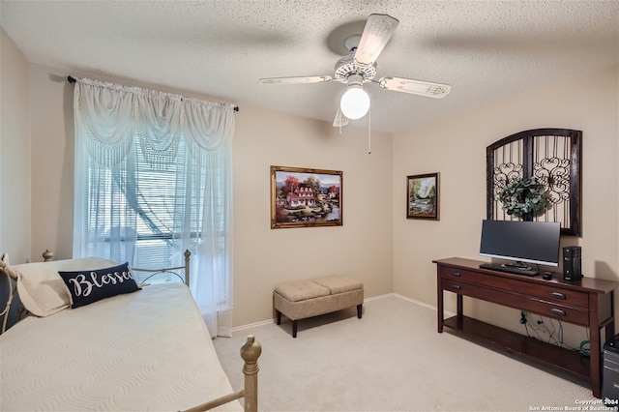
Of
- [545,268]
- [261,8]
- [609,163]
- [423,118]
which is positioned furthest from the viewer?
[423,118]

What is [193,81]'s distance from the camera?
2.66m

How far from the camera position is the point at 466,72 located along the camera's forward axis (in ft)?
8.04

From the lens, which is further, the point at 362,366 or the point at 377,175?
the point at 377,175

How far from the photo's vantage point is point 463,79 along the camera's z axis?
260 centimetres

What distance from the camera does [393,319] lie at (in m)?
3.51

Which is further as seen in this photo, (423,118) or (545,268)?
(423,118)

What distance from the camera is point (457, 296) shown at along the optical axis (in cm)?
325

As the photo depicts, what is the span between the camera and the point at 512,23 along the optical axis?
1815 mm

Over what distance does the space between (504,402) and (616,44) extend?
2691mm

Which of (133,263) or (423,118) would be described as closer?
(133,263)

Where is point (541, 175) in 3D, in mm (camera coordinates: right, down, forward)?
(2274, -299, 2781)

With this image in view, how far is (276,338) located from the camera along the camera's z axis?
9.82 ft

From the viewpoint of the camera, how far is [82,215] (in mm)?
2428

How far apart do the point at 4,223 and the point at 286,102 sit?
254 centimetres

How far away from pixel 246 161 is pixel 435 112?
94.2 inches

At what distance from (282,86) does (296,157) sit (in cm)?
101

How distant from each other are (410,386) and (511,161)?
8.08 feet

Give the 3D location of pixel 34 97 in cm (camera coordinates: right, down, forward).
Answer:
(-228, -90, 235)

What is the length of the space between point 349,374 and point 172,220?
7.10ft

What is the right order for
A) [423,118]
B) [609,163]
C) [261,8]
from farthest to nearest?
[423,118], [609,163], [261,8]

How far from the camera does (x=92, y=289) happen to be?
2021 mm

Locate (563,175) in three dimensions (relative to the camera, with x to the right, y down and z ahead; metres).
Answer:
(2.36, -0.28, 2.63)
